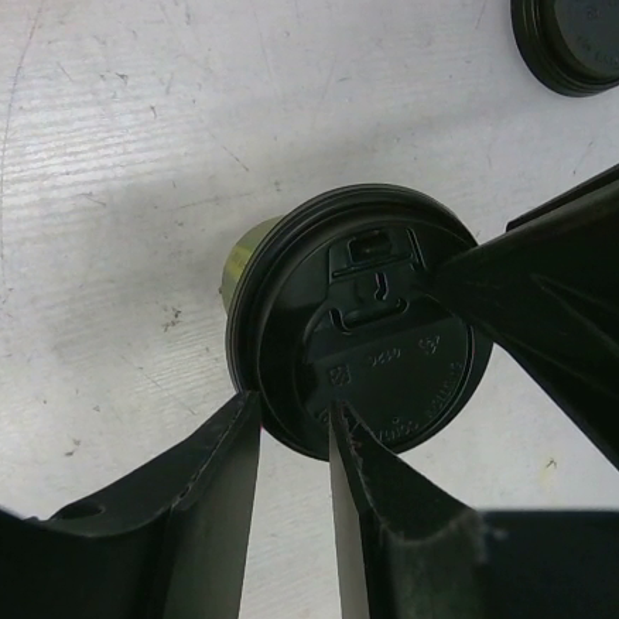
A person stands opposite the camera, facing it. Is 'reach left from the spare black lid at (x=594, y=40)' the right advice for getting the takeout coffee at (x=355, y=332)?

no

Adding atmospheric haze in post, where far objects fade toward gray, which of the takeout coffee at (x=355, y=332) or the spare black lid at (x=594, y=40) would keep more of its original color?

the takeout coffee

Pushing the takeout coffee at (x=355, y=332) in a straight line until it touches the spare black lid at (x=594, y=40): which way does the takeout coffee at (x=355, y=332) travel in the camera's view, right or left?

right

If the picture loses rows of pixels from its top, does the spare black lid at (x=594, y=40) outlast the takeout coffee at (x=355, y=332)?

no

